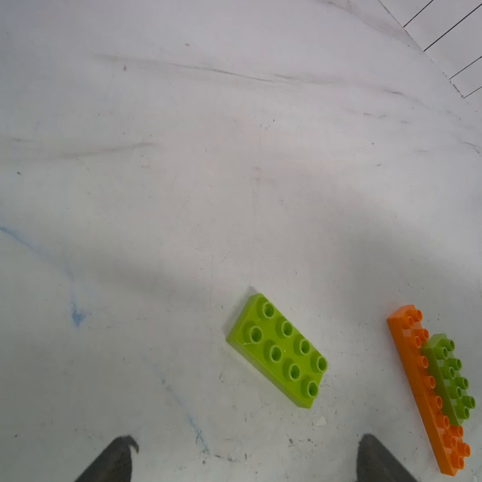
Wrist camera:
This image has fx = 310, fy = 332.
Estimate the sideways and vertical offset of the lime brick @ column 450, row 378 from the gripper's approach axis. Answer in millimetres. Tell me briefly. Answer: Go 182 millimetres right and 98 millimetres down.
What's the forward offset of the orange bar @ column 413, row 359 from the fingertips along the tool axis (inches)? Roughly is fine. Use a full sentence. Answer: Depth-wise, along the approach, the orange bar @ column 413, row 359 lies in front of the fingers by 5 inches.
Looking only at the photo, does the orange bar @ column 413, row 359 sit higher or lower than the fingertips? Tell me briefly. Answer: The orange bar @ column 413, row 359 is higher in the photo.
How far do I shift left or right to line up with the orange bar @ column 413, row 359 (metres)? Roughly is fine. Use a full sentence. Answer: For the fingers to line up with the orange bar @ column 413, row 359, the hand should shift 0.15 metres right.
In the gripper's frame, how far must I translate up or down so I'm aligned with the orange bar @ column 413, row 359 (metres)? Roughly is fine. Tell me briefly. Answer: Shift 0.08 metres down.
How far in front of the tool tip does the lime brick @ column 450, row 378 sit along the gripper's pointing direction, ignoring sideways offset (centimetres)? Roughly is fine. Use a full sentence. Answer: Along the gripper's pointing direction, the lime brick @ column 450, row 378 lies ahead of the fingertips by 13 centimetres.
